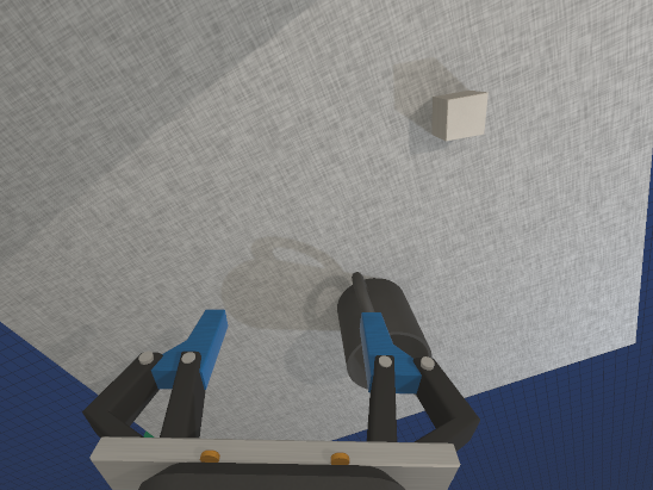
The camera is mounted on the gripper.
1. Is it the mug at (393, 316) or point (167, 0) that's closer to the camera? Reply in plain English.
Point (167, 0).
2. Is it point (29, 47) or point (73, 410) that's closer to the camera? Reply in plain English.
Point (29, 47).
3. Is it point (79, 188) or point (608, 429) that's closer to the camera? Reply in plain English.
Point (79, 188).
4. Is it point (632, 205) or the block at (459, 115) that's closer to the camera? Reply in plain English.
The block at (459, 115).
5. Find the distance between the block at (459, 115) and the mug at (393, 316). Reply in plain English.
Straight line: 171 mm.
